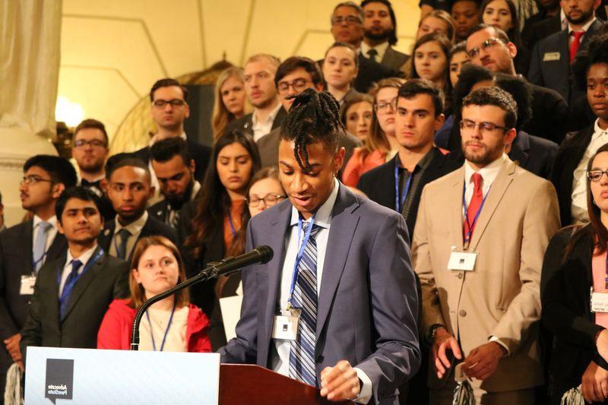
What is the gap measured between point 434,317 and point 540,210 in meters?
0.66

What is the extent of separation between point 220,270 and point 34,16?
33.0ft

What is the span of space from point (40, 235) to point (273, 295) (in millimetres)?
6112

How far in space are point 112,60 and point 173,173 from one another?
10960 millimetres

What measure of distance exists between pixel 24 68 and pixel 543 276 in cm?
776

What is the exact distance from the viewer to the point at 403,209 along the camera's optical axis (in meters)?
8.59

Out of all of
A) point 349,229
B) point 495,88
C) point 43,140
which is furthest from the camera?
point 43,140

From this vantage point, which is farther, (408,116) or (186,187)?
(186,187)

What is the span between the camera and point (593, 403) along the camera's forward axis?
664cm

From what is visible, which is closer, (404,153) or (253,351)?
(253,351)

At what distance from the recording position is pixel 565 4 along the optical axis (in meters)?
12.3

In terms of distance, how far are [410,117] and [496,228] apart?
1620mm

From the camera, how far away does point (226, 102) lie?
44.7 feet

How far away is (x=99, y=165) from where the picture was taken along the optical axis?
1288 cm

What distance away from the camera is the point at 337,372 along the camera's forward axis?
4.19 meters

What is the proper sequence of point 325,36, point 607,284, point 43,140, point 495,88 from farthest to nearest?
point 325,36 → point 43,140 → point 495,88 → point 607,284

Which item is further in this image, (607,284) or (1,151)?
(1,151)

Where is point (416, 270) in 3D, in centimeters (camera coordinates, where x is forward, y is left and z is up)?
(779, -51, -31)

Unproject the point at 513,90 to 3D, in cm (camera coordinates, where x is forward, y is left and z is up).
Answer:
(934, -115, 61)

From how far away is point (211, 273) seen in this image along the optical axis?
14.3ft

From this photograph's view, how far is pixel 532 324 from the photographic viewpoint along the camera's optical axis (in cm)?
714

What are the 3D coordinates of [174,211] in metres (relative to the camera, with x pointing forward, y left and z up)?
(11.48, 0.88, -0.06)

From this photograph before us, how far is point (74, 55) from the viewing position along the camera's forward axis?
2200 centimetres
